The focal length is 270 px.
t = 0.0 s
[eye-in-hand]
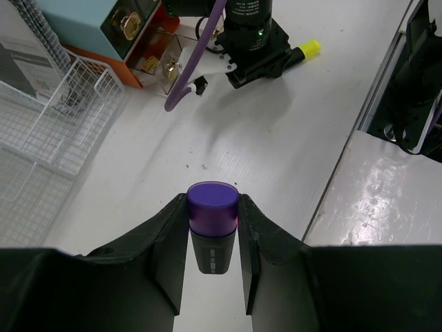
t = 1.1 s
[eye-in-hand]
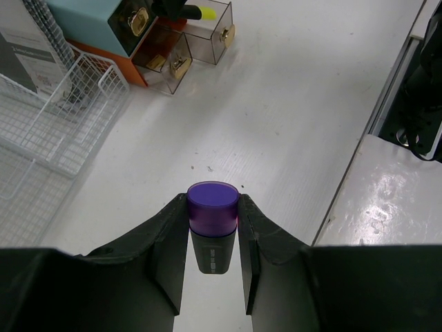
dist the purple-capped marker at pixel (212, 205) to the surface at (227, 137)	316 millimeters
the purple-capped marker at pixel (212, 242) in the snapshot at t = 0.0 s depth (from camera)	143 millimeters
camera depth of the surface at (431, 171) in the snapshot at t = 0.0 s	389 millimeters
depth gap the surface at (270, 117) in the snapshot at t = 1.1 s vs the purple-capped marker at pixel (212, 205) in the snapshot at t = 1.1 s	311 millimeters
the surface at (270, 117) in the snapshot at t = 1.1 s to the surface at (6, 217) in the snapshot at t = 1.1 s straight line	457 millimeters
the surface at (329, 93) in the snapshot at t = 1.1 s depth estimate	441 millimeters
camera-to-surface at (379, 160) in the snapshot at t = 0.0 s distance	404 millimeters
